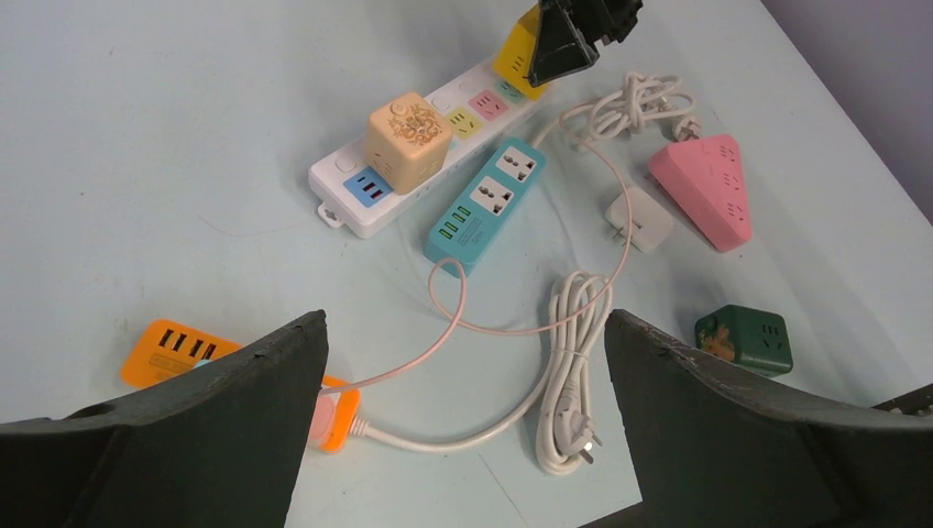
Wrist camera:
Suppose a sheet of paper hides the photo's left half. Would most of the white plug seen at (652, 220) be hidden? no
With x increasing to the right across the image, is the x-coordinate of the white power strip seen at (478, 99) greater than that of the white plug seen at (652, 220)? no
